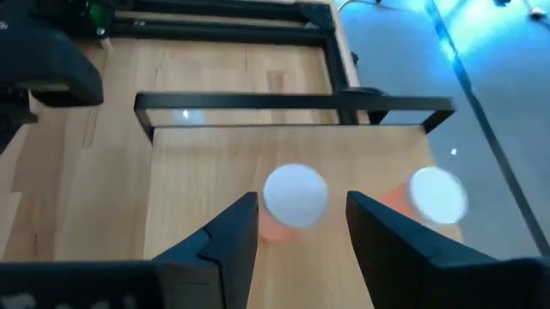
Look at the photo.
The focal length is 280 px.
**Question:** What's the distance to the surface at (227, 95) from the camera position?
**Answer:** 0.16 meters

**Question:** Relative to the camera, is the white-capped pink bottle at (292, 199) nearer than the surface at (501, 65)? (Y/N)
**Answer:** Y

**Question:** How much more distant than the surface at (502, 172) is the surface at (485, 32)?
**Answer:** 0.45 meters

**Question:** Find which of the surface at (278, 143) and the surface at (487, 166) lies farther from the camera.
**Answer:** The surface at (487, 166)

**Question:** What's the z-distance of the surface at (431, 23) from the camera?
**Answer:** 1.90 meters

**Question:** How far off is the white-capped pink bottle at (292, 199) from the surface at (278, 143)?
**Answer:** 0.08 meters

